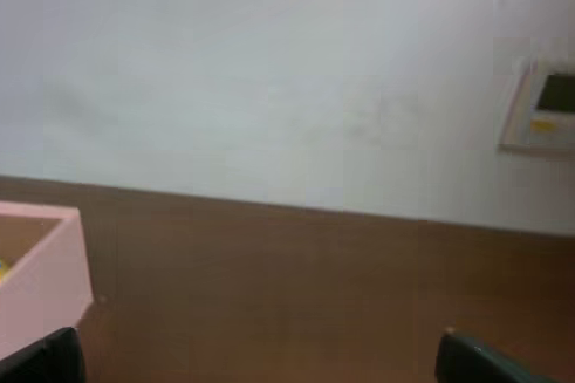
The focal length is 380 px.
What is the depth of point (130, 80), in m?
0.576
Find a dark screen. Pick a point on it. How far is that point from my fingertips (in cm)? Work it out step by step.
Where the fingertips would meet: at (263, 349), depth ≈ 9.5 cm
Dark screen: at (561, 104), depth ≈ 53.2 cm
Ahead = object depth − fingertip depth = 53.2 − 9.5 = 43.7 cm
Right of the fingertips ≈ 42.0 cm
Down from the fingertips ≈ -18.3 cm
Total distance = √(ahead² + right² + down²) = √(43.7² + 42.0² + (-18.3)²) = 63.3 cm
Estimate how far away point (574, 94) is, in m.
0.524
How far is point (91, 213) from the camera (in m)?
0.548
